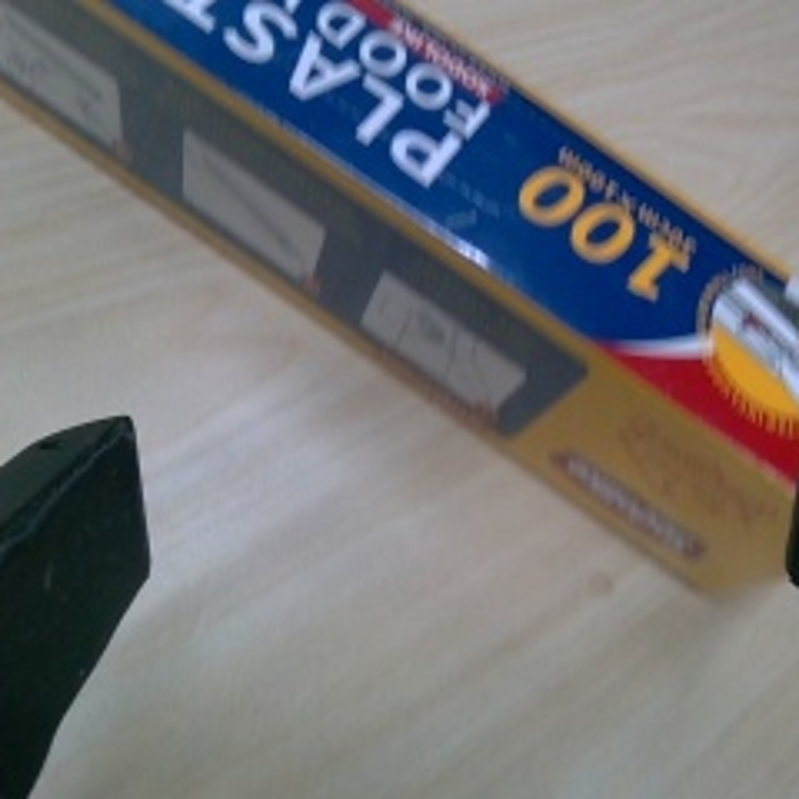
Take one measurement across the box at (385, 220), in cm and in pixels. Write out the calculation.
Actual span ≈ 6.8 cm
Endpoints: (316, 318), (492, 71)
Span in pixels = √((492 − 316)² + (318 − 71)²) = 303 px
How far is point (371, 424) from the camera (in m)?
0.173
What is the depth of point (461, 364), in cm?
16.1
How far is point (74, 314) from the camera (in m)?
0.163
